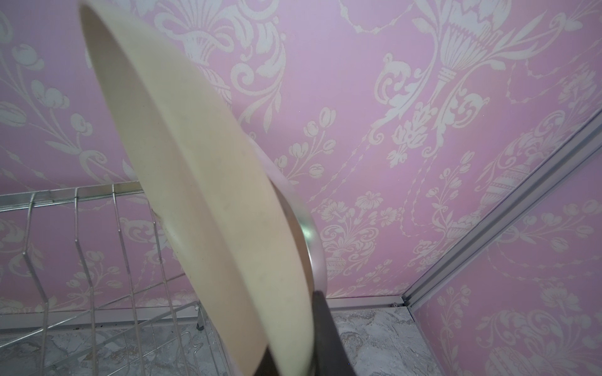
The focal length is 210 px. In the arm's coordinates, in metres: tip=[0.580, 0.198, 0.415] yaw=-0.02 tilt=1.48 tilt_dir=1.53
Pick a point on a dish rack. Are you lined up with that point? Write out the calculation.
Dish rack: at (145, 334)
Spot straight below the gripper: below the image
Gap right in the image: about -0.175 m
Gap up in the image: about 0.136 m
Image right, in the arm's axes = (cos(yaw), sin(yaw)) = (cos(-0.02), sin(-0.02)) = (1.000, -0.020)
Image up, in the arm's axes = (-sin(yaw), cos(yaw)) = (0.020, 1.000)
Move = gap right * image right + gap up * image up = -0.175 * (1.000, -0.020) + 0.136 * (0.020, 1.000) = (-0.172, 0.140) m
Target = tip + move = (0.580, 0.198) + (-0.172, 0.140) = (0.408, 0.338) m
Distance to move = sqrt((-0.172)^2 + 0.140^2) = 0.222 m
Lined up (within 0.02 m)? 0.222 >= 0.02, so no
